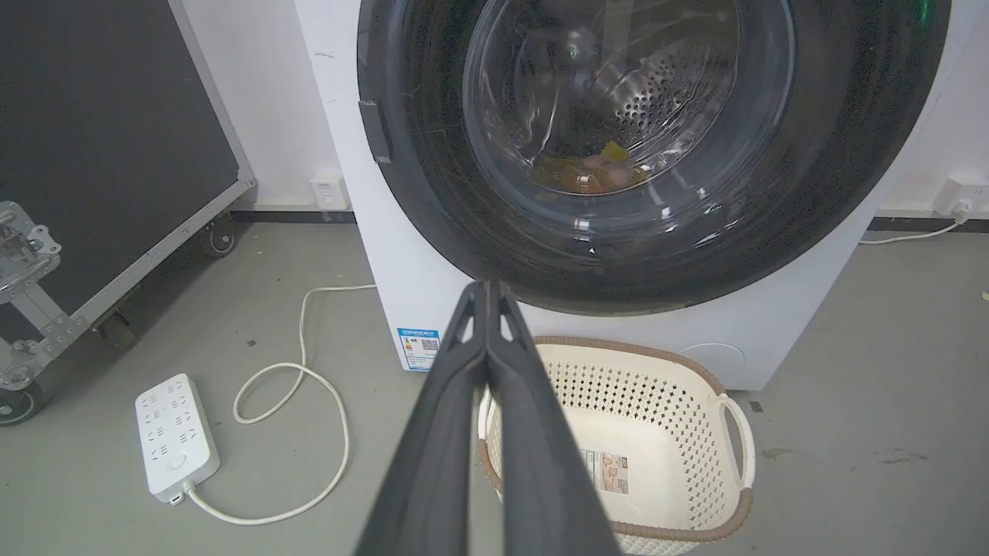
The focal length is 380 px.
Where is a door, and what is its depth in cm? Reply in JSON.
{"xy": [418, 177], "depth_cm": 40.7}
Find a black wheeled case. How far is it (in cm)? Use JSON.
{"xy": [100, 155], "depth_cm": 69.3}
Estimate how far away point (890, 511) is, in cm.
47.8
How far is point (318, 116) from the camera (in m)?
0.98
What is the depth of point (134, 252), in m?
0.77
